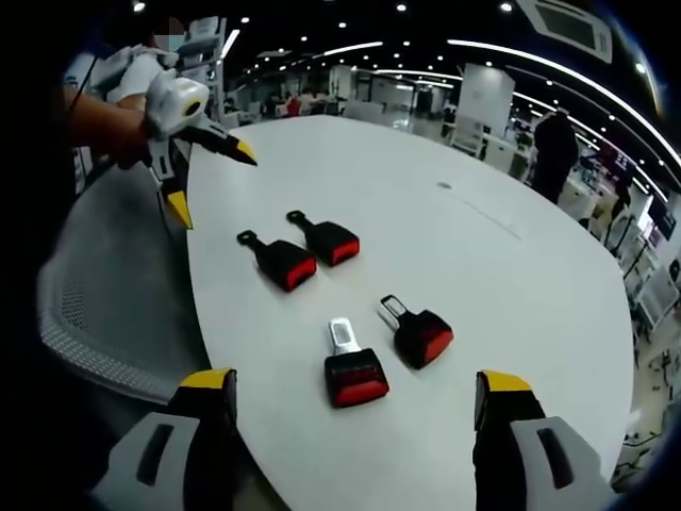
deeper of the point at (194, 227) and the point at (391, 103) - The point at (391, 103)
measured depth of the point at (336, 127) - 112.0 cm
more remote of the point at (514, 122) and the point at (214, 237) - The point at (514, 122)
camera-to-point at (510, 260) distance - 35.1 cm
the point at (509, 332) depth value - 23.9 cm
